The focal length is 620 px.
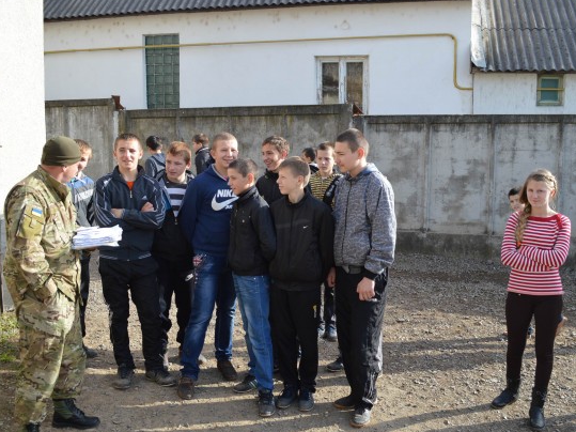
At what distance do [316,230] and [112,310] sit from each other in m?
1.76

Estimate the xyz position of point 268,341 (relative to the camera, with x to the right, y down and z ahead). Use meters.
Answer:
(-0.15, 0.97, 4.76)

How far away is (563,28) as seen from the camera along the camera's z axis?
49.6ft

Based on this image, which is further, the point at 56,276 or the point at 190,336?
the point at 190,336

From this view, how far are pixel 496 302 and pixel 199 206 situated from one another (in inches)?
183

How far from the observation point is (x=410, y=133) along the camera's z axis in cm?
1033

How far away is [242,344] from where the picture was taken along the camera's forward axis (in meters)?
6.15

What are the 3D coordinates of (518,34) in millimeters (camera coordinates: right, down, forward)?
(5655, -4437, 14952)

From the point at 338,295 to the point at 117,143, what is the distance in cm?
211

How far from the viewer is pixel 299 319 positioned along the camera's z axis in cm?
466

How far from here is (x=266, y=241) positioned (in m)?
4.64

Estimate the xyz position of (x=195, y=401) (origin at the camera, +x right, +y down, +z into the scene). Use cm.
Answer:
(-73, 146, 487)

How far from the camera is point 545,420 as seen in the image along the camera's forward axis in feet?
15.4

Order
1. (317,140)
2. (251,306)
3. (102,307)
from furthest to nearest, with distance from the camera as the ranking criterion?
(317,140) > (102,307) > (251,306)

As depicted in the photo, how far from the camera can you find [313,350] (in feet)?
15.5

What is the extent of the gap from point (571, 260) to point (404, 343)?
16.1 ft

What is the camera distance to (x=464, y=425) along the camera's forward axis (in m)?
4.64

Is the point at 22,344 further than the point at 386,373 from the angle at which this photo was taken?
No

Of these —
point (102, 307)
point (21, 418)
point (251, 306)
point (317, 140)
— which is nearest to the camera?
point (21, 418)

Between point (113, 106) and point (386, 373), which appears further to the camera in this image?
point (113, 106)

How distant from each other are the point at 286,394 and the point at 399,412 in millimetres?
894

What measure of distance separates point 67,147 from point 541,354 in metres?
3.70

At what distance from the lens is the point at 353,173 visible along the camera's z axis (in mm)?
4623
